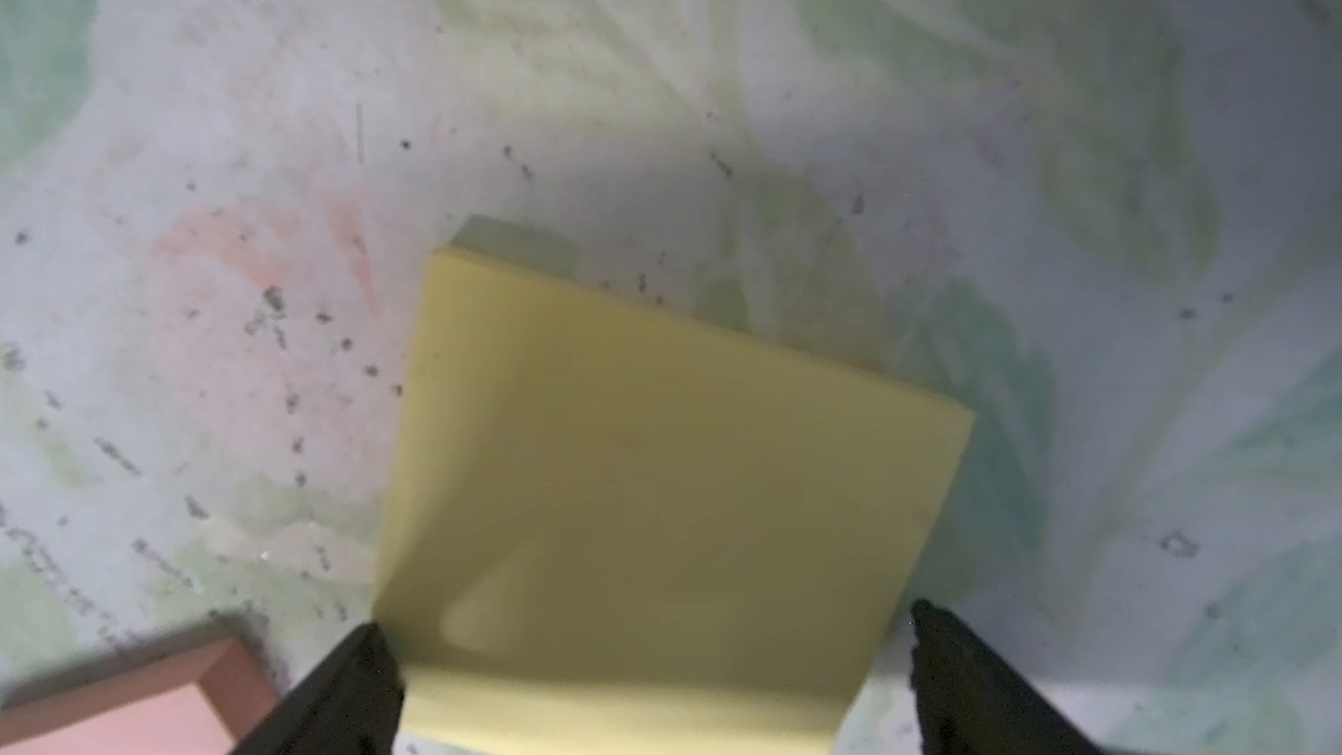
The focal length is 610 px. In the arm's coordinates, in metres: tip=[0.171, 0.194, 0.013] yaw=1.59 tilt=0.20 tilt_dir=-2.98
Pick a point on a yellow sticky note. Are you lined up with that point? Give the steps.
Yellow sticky note: pixel (662, 510)
Going straight down, the gripper lands at: (643, 641)
Offset right in the image ~ 0.003 m
Offset up in the image ~ 0.023 m
Image right, in the arm's axes = (cos(yaw), sin(yaw)) = (cos(1.59), sin(1.59)) = (-0.019, 1.000)
Image up, in the arm's axes = (-sin(yaw), cos(yaw)) = (-1.000, -0.019)
Move = offset right * image right + offset up * image up = 0.003 * (-0.019, 1.000) + 0.023 * (-1.000, -0.019) = (-0.023, 0.003) m
New position = tip + move = (0.171, 0.194) + (-0.023, 0.003) = (0.148, 0.197) m
Distance to move = sqrt((-0.023)**2 + 0.003**2) = 0.023 m
Lined up (within 0.02 m)? 0.023 >= 0.02, so no
